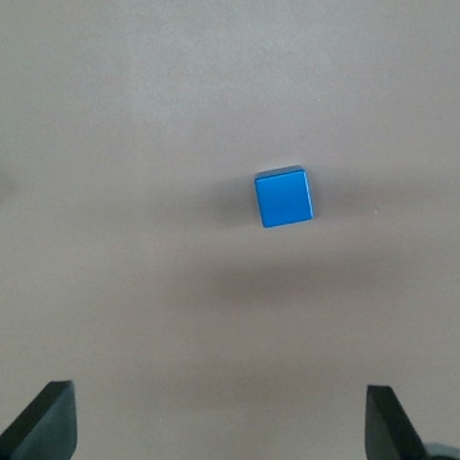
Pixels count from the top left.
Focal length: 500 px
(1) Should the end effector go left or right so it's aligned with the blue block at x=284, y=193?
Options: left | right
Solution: right
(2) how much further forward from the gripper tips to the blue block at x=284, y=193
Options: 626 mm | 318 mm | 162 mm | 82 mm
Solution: 318 mm
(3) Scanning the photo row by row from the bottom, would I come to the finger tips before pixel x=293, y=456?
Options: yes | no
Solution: no
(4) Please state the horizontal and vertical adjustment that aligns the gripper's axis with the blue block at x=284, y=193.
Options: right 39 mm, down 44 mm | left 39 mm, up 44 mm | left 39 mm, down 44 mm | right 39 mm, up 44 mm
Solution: right 39 mm, up 44 mm
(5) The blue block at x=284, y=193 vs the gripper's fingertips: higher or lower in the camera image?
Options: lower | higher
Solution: higher
